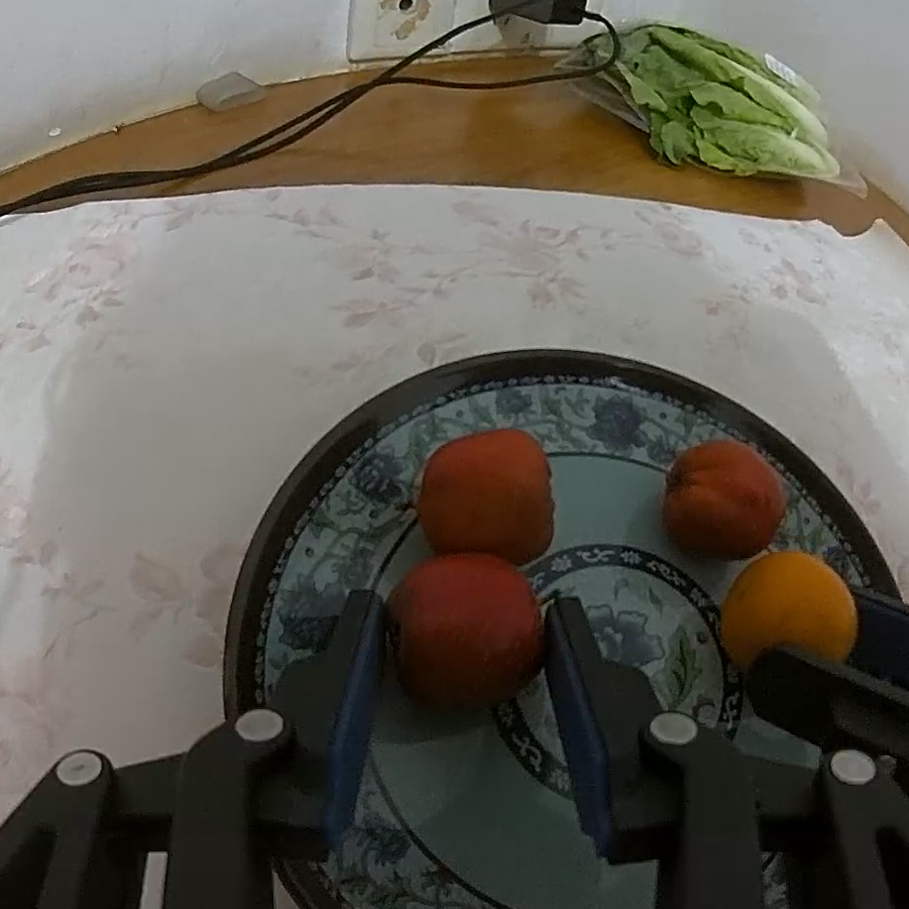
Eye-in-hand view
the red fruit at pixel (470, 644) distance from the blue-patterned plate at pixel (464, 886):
5 cm.
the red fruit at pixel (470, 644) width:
3 cm.
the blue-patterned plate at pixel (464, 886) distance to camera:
10 cm.
